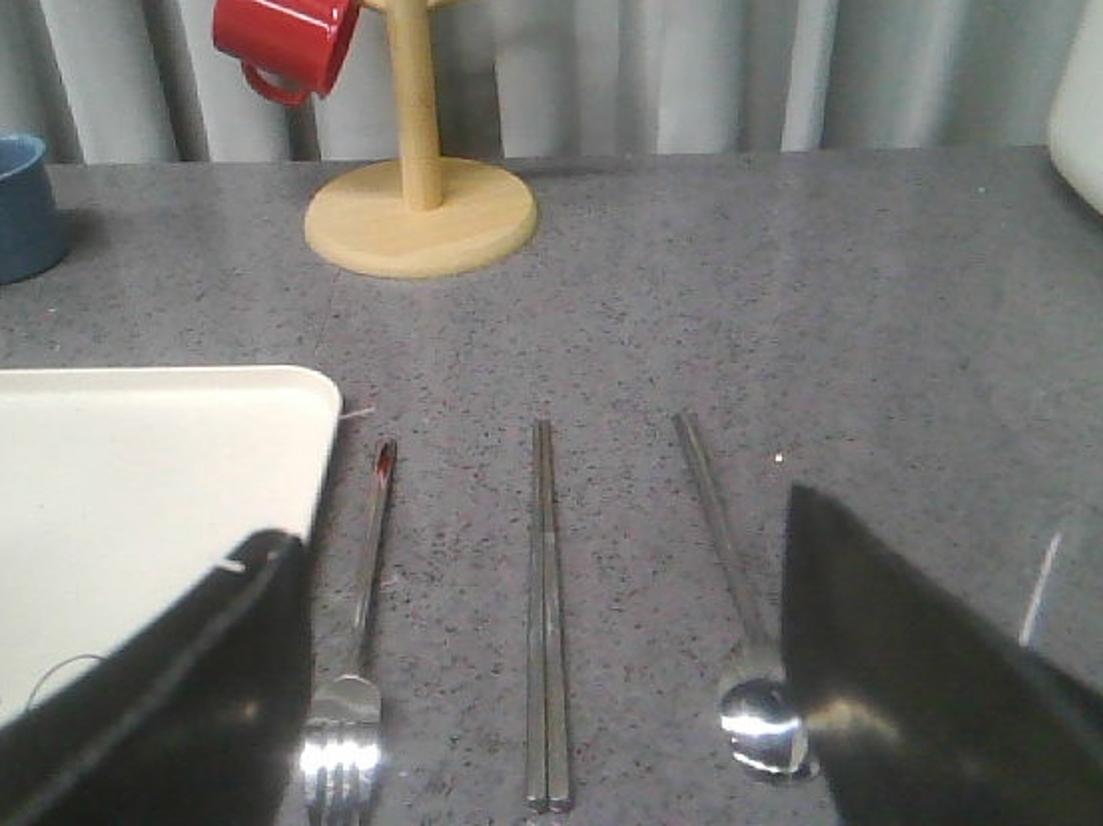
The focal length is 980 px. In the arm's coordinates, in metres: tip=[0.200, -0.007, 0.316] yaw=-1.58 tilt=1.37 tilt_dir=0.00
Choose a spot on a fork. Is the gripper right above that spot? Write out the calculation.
Fork: at (342, 731)
Spot straight below the gripper: below the picture
Error right in the picture ≈ -0.080 m
Error up in the picture ≈ 0.123 m
Picture right, in the arm's axes = (cos(yaw), sin(yaw)) = (cos(-1.58), sin(-1.58)) = (-0.009, -1.000)
Picture up, in the arm's axes = (-sin(yaw), cos(yaw)) = (1.000, -0.009)
Move = error right × picture right + error up × picture up = -0.080 × (-0.009, -1.000) + 0.123 × (1.000, -0.009) = (0.124, 0.079) m
New position = tip + move = (0.200, -0.007) + (0.124, 0.079) = (0.324, 0.072) m
Distance to move = √(0.124² + 0.079²) = 0.147 m
Lined up (within 0.02 m)? 0.147 ≥ 0.02, so no
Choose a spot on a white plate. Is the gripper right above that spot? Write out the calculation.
White plate: at (70, 497)
Spot straight below the gripper: below the picture
Error right in the picture ≈ -0.216 m
Error up in the picture ≈ 0.239 m
Picture right, in the arm's axes = (cos(yaw), sin(yaw)) = (cos(-1.58), sin(-1.58)) = (-0.009, -1.000)
Picture up, in the arm's axes = (-sin(yaw), cos(yaw)) = (1.000, -0.009)
Move = error right × picture right + error up × picture up = -0.216 × (-0.009, -1.000) + 0.239 × (1.000, -0.009) = (0.241, 0.214) m
New position = tip + move = (0.200, -0.007) + (0.241, 0.214) = (0.441, 0.207) m
Distance to move = √(0.241² + 0.214²) = 0.322 m
Lined up (within 0.02 m)? 0.322 ≥ 0.02, so no
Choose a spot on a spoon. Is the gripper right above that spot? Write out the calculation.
Spoon: at (762, 725)
Spot straight below the gripper: below the picture
Error right in the picture ≈ 0.059 m
Error up in the picture ≈ 0.128 m
Picture right, in the arm's axes = (cos(yaw), sin(yaw)) = (cos(-1.58), sin(-1.58)) = (-0.009, -1.000)
Picture up, in the arm's axes = (-sin(yaw), cos(yaw)) = (1.000, -0.009)
Move = error right × picture right + error up × picture up = 0.059 × (-0.009, -1.000) + 0.128 × (1.000, -0.009) = (0.127, -0.060) m
New position = tip + move = (0.200, -0.007) + (0.127, -0.060) = (0.327, -0.067) m
Distance to move = √(0.127² + (-0.060)²) = 0.140 m
Lined up (within 0.02 m)? 0.140 ≥ 0.02, so no
